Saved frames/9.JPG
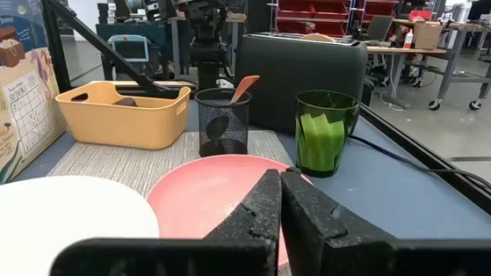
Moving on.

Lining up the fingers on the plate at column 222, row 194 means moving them 4.6 centimeters left and 15.9 centimeters down.
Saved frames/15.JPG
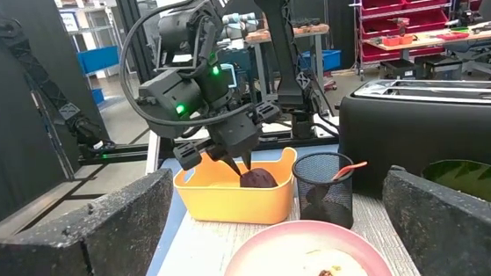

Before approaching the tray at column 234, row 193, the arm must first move 3.3 centimeters left and 18.8 centimeters down.
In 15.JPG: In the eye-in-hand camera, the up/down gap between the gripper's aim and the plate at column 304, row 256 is 23.2 centimeters down.
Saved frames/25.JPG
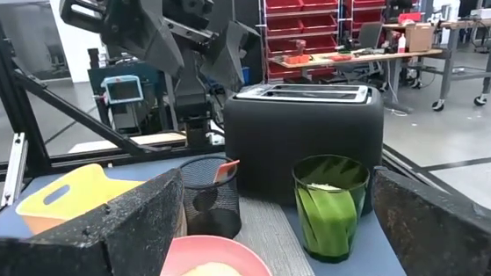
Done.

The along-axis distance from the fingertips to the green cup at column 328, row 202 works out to 16.9 centimeters.
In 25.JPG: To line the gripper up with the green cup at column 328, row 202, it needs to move 7.8 centimeters right.
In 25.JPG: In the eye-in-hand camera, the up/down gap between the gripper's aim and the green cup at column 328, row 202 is 13.0 centimeters down.
